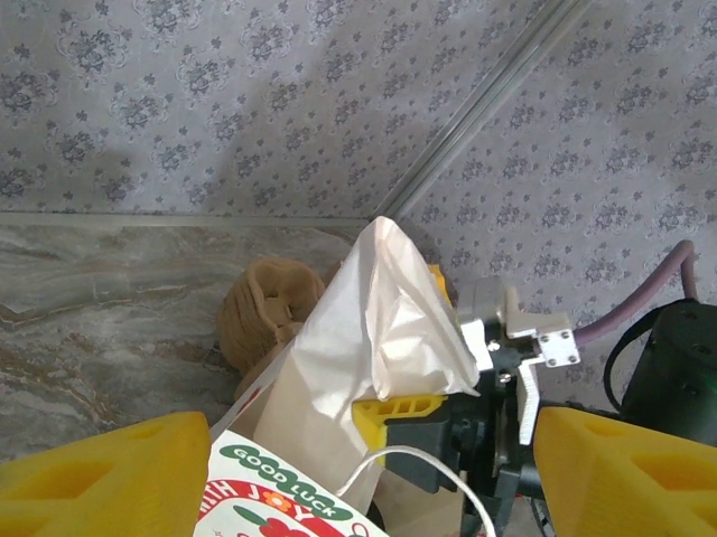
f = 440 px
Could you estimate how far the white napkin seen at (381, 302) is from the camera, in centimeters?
The camera is 25.0 cm from the white napkin seen at (381, 302).
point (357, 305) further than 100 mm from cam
yes
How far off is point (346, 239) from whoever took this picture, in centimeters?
Looks like 89.0 cm.
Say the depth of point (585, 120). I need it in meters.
It's about 0.695 m away.
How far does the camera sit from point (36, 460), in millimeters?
It's about 69 mm away.
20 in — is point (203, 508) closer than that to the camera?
yes
